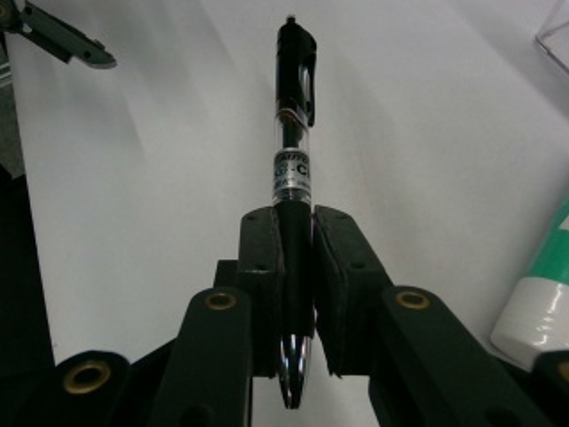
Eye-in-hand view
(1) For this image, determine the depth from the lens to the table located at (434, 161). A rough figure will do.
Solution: I'd say 7 inches.
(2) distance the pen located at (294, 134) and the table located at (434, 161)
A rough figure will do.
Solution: My estimate is 4 inches.
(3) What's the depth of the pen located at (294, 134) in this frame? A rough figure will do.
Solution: Roughly 4 inches from the viewpoint.
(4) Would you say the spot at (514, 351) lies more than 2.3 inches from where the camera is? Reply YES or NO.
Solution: YES
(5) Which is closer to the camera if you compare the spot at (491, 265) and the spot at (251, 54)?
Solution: The spot at (491, 265) is the nearer one.
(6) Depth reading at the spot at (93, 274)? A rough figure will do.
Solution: About 7 inches from the camera.
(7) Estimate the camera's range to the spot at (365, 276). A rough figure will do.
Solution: 3 inches, roughly.
